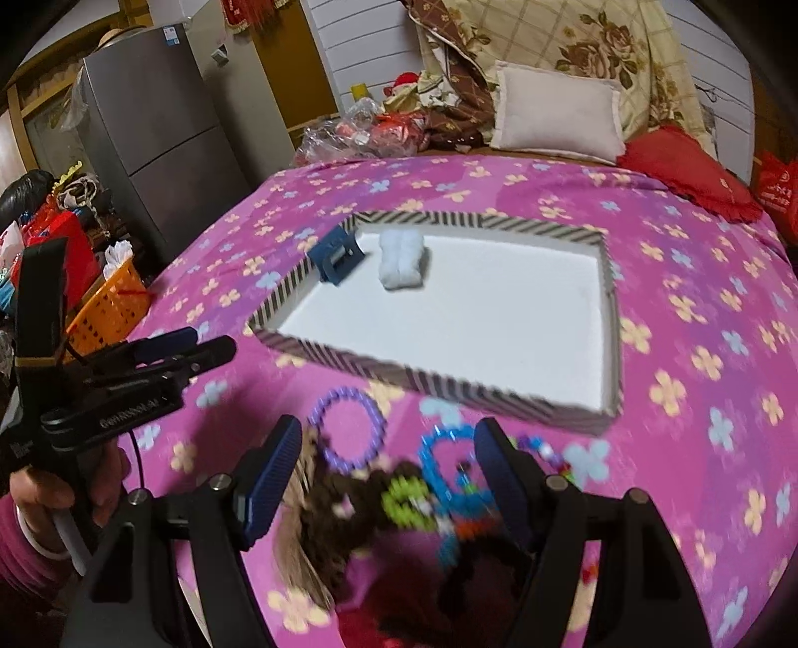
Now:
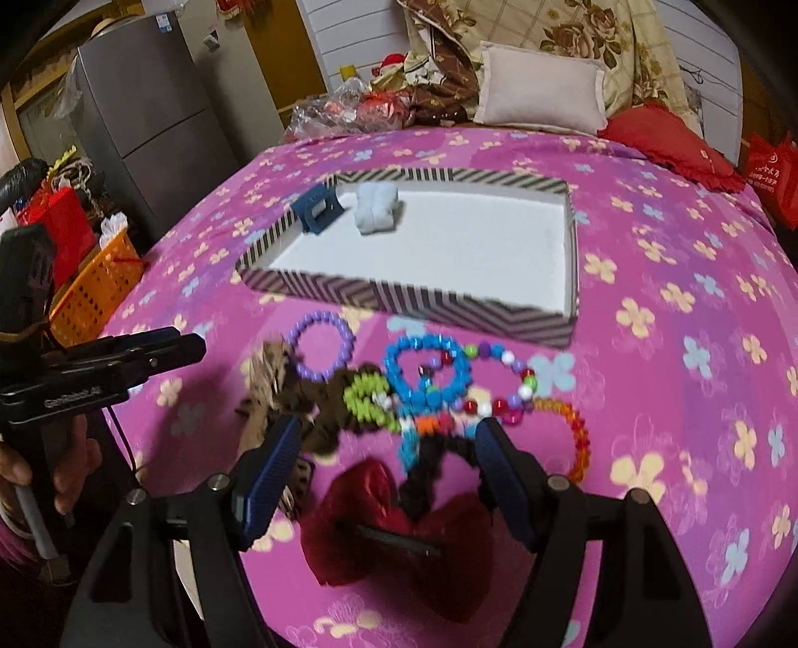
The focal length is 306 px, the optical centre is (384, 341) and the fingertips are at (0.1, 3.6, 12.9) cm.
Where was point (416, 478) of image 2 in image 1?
[455, 582]
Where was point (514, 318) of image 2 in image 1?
[558, 415]
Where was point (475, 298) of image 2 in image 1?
[519, 395]
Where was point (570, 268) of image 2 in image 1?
[610, 349]
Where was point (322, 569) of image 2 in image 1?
out of view
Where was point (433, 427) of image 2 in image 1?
[473, 533]
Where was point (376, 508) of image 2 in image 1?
[416, 610]
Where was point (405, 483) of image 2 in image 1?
[444, 587]
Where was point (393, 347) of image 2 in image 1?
[428, 437]
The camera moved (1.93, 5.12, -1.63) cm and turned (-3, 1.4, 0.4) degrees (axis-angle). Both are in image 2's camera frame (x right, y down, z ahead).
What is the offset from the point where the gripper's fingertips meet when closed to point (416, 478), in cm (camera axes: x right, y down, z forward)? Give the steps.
Match in image 1: (455, 582)
Lens distortion: too large to triangulate
Depth ≈ 14.8 cm
Right of the camera ≈ 1.7 cm
Down from the camera ≈ 7.2 cm
Offset = (right, down, depth) − fingertips = (1.7, 7.2, 14.8) − (0.1, 3.6, 12.9) = (1.6, 3.6, 1.9) cm
Between the fingers? no
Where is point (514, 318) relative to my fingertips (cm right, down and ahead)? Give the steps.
Match in image 1: (558, 415)
Lens distortion: too large to triangulate
Depth ≈ 18.9 cm
Right of the camera ≈ 8.6 cm
Down from the camera ≈ -1.5 cm
Offset = (right, down, depth) − fingertips = (8.6, -1.5, 18.9) − (0.1, 3.6, 12.9) = (8.5, -5.1, 6.0) cm
Between the fingers? no
